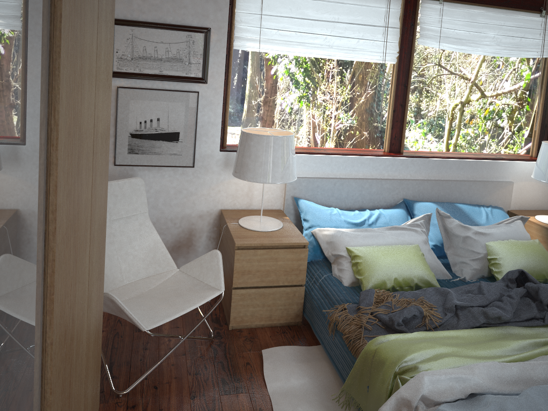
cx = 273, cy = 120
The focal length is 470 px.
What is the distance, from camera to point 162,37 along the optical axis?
2.92 meters

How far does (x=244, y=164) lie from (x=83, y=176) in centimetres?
176

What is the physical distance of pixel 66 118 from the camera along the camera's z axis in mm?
780

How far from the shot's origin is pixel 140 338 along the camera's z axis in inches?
98.4

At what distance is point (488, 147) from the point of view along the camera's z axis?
12.5 ft

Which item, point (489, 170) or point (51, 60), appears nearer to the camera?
point (51, 60)

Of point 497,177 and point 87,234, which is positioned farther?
point 497,177

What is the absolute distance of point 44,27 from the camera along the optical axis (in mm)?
655

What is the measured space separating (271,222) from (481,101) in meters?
2.02

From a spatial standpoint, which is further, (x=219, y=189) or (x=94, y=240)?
(x=219, y=189)

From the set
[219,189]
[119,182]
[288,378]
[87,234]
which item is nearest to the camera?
[87,234]

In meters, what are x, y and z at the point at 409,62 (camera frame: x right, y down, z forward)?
(1.03, -0.44, 3.53)

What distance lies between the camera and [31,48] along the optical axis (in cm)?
59

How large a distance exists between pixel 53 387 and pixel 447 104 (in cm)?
341

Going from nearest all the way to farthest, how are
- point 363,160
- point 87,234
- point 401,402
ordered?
point 87,234 → point 401,402 → point 363,160

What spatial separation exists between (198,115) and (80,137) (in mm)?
2130

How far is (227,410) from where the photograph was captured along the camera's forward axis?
203 centimetres

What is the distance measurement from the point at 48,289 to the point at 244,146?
2030 millimetres

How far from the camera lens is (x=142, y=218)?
2.71m

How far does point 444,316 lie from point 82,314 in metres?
1.77

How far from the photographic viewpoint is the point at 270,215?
312 centimetres

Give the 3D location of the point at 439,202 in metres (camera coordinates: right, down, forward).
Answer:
(1.21, 0.60, 3.43)

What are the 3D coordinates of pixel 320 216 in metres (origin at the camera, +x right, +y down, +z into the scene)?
(0.30, 0.63, 3.06)
